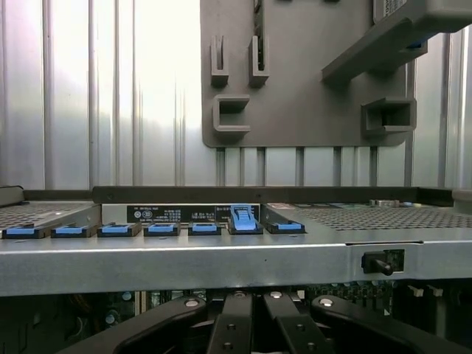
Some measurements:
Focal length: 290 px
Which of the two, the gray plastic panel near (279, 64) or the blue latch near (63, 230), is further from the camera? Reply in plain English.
The gray plastic panel.

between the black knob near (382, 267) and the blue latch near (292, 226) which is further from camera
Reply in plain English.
The blue latch lies farther out.

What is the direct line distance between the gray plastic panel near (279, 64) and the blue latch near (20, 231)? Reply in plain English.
Close to 25.3 centimetres.

